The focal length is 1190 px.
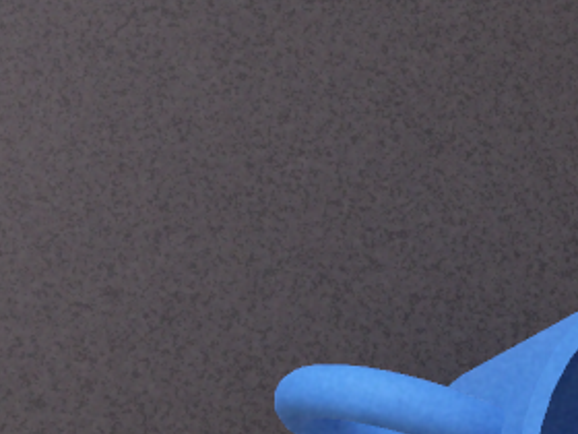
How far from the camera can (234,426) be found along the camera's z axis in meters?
0.271

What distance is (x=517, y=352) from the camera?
23.0cm

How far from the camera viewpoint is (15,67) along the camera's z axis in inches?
11.31

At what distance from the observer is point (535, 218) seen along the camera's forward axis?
298 millimetres

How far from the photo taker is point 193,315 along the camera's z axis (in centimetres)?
27.7

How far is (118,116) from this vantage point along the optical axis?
11.33 inches
